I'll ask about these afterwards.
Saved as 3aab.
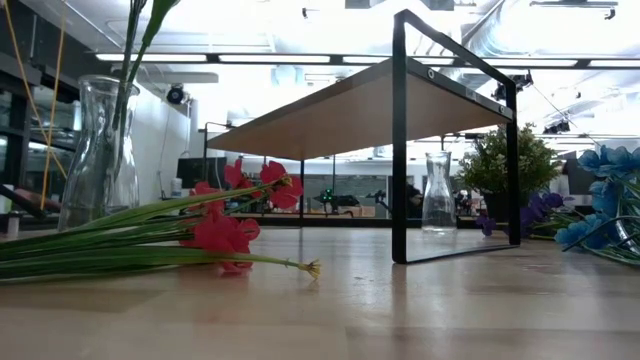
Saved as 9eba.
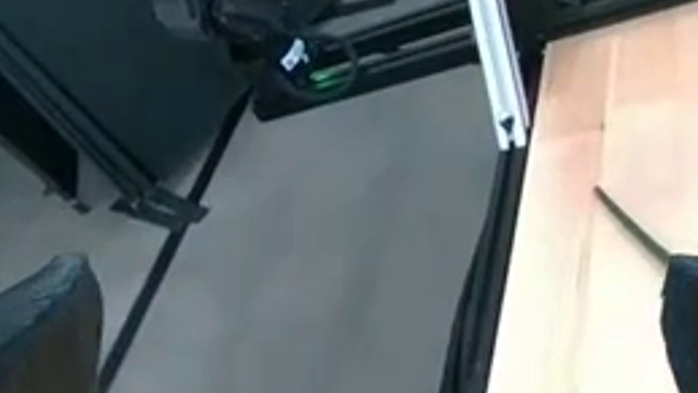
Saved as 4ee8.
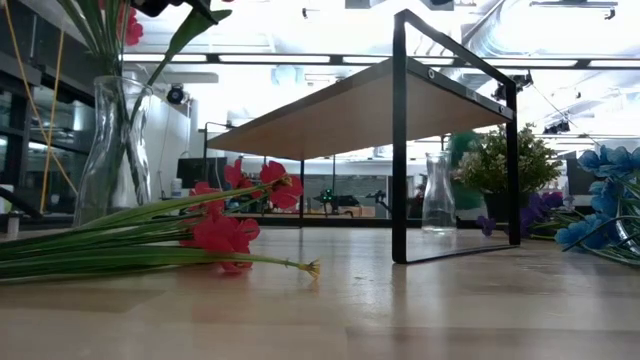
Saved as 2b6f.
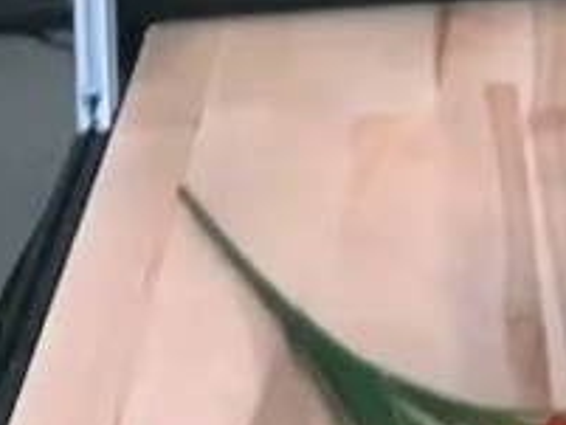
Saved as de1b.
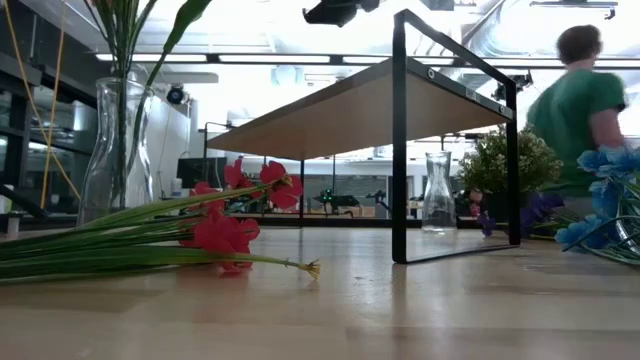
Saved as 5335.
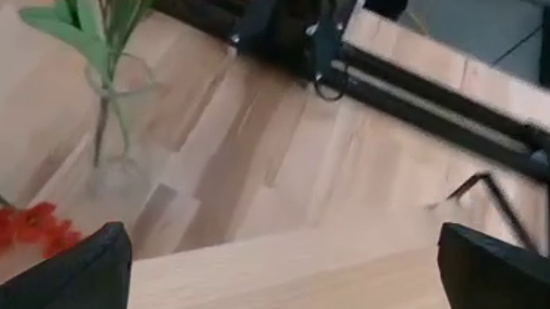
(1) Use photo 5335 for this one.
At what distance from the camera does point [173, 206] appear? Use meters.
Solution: 0.44 meters
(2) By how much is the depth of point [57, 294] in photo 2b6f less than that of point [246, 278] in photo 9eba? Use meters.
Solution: 1.71 meters
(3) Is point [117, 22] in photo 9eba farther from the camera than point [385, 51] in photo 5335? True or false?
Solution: true
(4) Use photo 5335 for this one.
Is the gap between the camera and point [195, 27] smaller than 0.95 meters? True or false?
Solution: true
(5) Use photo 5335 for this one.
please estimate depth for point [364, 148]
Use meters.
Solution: 0.55 meters
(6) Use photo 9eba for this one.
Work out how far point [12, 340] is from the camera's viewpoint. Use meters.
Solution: 0.08 meters
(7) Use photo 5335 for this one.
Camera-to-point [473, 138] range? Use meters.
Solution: 0.60 meters
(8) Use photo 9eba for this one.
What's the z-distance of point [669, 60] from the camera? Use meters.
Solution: 0.58 meters
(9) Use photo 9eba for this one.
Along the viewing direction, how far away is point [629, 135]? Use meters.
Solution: 0.56 meters
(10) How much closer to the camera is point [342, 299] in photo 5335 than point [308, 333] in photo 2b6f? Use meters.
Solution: 0.12 meters
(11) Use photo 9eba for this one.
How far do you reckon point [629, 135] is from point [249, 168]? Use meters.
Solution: 1.99 meters
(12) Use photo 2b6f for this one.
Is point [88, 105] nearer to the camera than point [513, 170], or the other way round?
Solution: point [513, 170]
